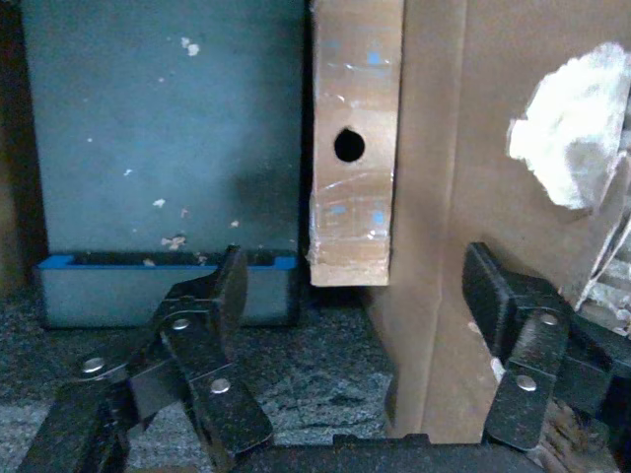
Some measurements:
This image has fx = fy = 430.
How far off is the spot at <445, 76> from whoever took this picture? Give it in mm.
179 millimetres
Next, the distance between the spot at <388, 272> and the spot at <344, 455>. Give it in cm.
18 centimetres
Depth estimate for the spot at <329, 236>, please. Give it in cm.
23 centimetres
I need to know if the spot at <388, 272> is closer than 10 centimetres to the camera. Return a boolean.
false
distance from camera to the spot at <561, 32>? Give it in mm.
120 millimetres
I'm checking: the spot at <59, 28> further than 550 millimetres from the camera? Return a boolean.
false
